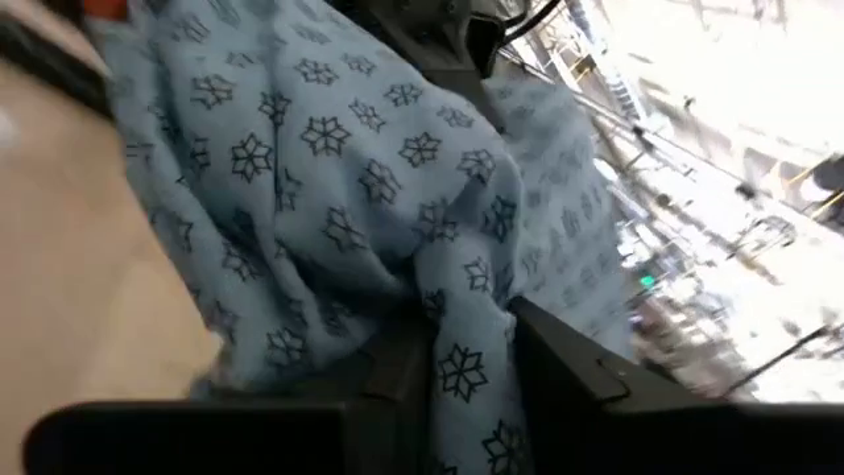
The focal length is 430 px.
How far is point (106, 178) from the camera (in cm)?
43.0
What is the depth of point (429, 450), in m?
0.09
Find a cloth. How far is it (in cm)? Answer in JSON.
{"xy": [340, 197], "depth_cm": 8.9}
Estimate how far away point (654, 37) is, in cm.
392.9
